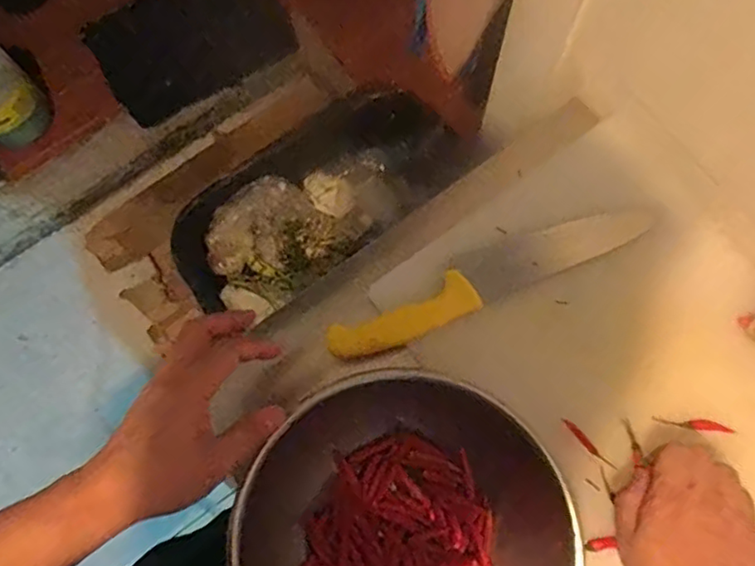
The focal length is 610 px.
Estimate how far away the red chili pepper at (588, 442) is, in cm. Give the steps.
Opposite edges: (564, 418), (611, 467)
Physical span parallel to the image plane ~ 5.9 cm
Span in the image = sqrt((611 - 564)**2 + (467 - 418)**2) = 68 px
Depth = focal length * physical span / span in the image = 610 * 5.9 / 68 = 52.9 cm
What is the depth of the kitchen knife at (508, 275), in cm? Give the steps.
Opposite edges: (331, 352), (644, 210)
Physical span parallel to the image plane ~ 31.4 cm
Span in the image = sqrt((644 - 331)**2 + (352 - 210)**2) = 344 px
Depth = focal length * physical span / span in the image = 610 * 31.4 / 344 = 55.7 cm
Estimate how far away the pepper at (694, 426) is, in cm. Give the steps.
Opposite edges: (658, 422), (731, 428)
Physical span parallel to the image plane ~ 6.3 cm
Span in the image = sqrt((731 - 658)**2 + (428 - 422)**2) = 73 px
Depth = focal length * physical span / span in the image = 610 * 6.3 / 73 = 52.6 cm
